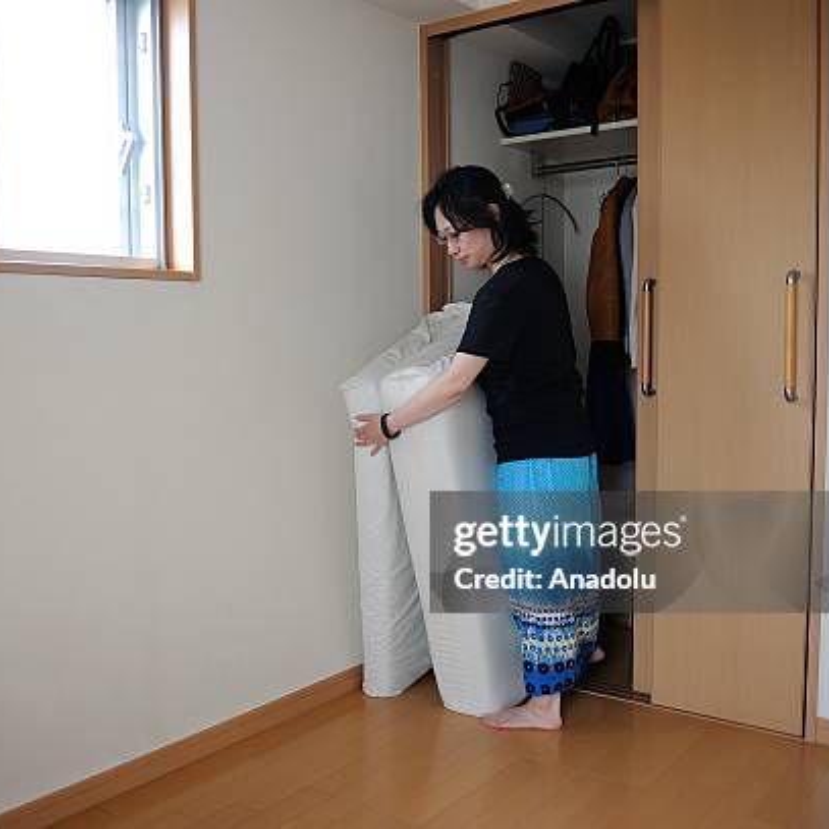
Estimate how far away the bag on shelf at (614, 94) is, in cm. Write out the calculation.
Edge pixels: (621, 66), (621, 120)
Real size ~ 18.8 cm
Apparent size = 120 - 66 = 54 px
Focal length ~ 1020 px
Depth = focal length * real size / apparent size = 1020 * 18.8 / 54 = 355.1 cm
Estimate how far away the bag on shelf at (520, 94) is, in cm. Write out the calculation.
Edge pixels: (515, 60), (515, 136)
Real size ~ 28.5 cm
Apparent size = 136 - 60 = 76 px
Depth = focal length * real size / apparent size = 1020 * 28.5 / 76 = 382.5 cm
